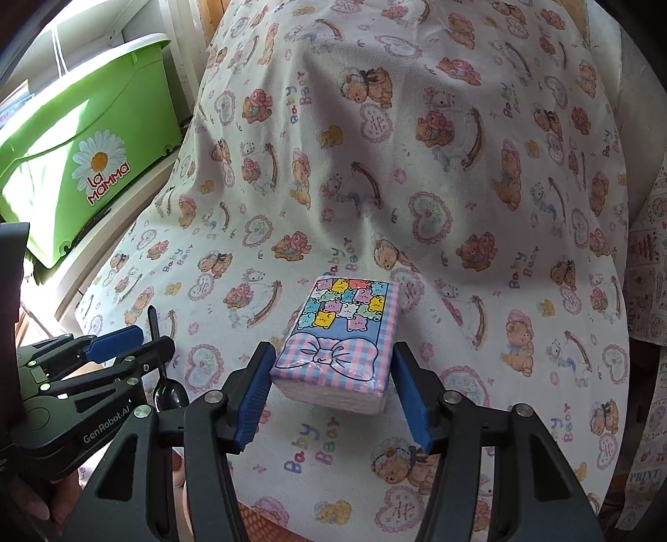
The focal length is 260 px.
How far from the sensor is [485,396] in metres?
0.10

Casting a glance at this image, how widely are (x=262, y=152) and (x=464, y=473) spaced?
235 mm

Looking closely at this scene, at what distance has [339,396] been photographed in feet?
0.33

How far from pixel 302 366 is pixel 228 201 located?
0.693ft

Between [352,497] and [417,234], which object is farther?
[417,234]

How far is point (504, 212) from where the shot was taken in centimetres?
13.8

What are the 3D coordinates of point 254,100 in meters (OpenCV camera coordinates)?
(-0.065, -0.149, 0.166)

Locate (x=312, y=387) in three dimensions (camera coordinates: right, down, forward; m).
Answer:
(-0.009, 0.045, 0.101)

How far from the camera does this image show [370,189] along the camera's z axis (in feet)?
0.59

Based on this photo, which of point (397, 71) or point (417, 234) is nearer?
point (397, 71)

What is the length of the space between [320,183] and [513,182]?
136 mm

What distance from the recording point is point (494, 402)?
0.381 ft

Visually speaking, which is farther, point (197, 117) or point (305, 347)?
point (197, 117)

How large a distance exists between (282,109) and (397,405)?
215 millimetres

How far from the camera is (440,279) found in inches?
6.70

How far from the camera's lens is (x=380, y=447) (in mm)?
114

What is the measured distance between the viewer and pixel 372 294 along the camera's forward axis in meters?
0.13

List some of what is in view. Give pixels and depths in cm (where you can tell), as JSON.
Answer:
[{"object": "pink checked tissue pack", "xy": [339, 340], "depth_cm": 11.2}, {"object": "patterned cloth", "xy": [646, 267]}]
